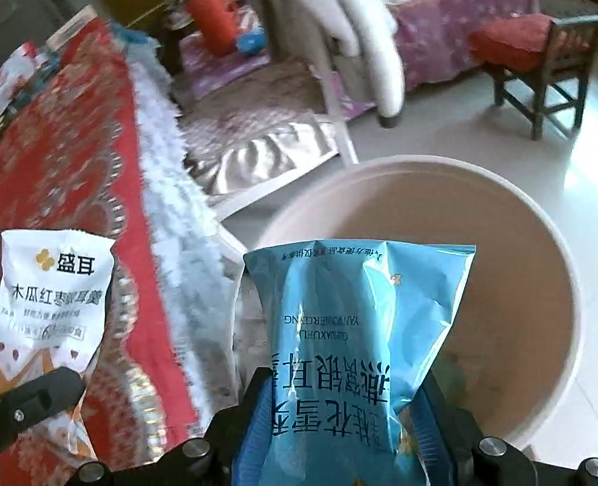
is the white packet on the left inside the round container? no, it's on the red cloth
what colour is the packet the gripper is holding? the packet in the gripper is shiny blue.
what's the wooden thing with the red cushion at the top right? it's a small chair.
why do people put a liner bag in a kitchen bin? it keeps the bin clean and makes the rubbish easy to take out.
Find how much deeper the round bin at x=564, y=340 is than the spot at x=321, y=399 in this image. 8.8 cm
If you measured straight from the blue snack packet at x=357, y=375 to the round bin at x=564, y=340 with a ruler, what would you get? 18.3 cm
